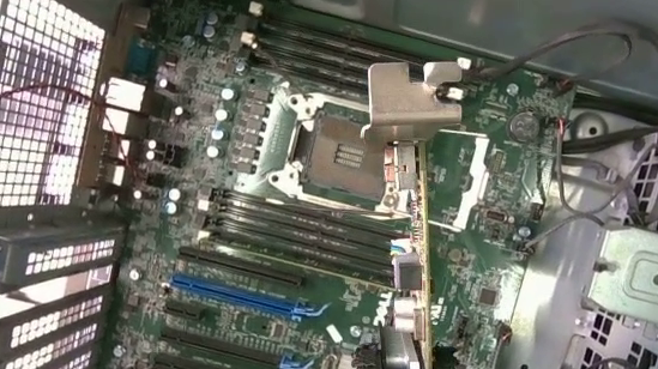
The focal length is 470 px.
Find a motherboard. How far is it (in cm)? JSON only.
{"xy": [282, 241], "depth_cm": 33.5}
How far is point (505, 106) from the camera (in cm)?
33.1
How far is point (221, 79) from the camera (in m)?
0.330
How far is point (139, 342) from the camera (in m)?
0.343
